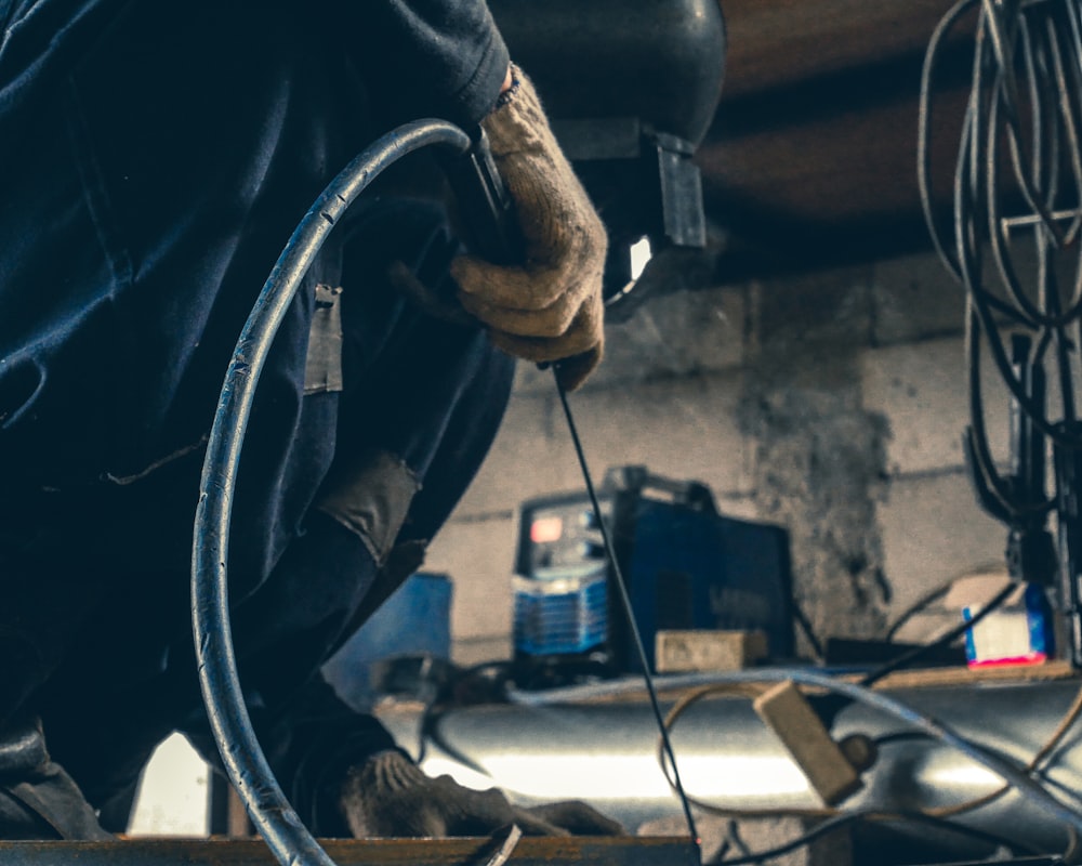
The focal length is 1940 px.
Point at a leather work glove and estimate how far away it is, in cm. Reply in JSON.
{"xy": [551, 249], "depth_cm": 117.8}
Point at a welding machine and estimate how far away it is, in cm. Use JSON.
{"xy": [654, 571], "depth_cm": 189.8}
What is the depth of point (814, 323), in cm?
232.6
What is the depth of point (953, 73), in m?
1.877
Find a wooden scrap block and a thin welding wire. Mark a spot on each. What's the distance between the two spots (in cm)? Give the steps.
Wooden scrap block: pixel (707, 650), depth ≈ 167.8 cm
Thin welding wire: pixel (628, 614), depth ≈ 119.3 cm
Offset in the image plane ≈ 11.8 cm
Depth offset = 167.8 − 119.3 = 48.5 cm
Total distance = √(offset in the image plane² + depth offset²) = √(11.8² + 48.5²) = 49.9 cm
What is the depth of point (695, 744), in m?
1.573
